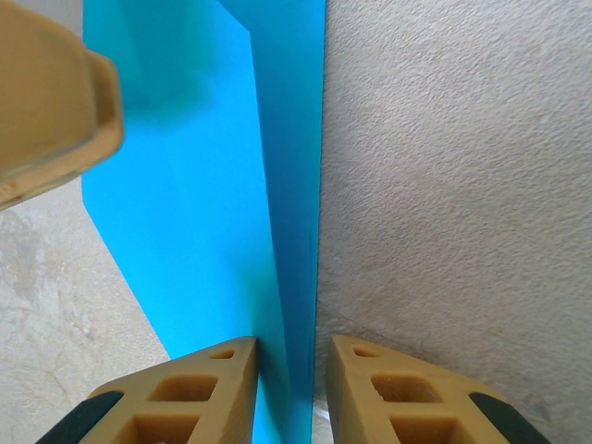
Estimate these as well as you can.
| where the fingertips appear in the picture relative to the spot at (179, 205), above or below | Below |
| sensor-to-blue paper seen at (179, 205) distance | 4.6in |
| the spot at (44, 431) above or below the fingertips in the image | Below |
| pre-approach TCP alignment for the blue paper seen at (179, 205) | Left 1.5in and up 0.9in |
